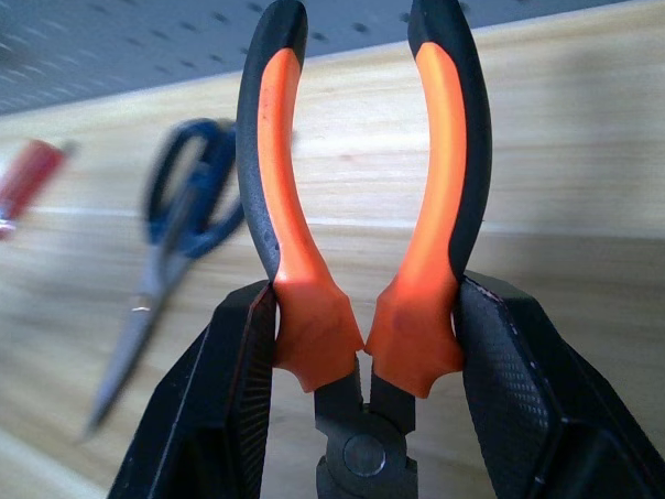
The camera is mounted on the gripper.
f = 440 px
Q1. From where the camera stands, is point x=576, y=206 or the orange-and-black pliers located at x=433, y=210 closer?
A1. orange-and-black pliers located at x=433, y=210

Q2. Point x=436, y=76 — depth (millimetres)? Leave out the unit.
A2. 91

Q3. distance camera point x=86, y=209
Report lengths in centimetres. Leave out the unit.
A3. 29.7

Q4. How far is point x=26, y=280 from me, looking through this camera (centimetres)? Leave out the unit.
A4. 29.6

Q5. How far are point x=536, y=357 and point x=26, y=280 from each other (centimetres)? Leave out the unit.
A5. 33.6

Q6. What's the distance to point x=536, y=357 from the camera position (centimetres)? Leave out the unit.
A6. 6.6

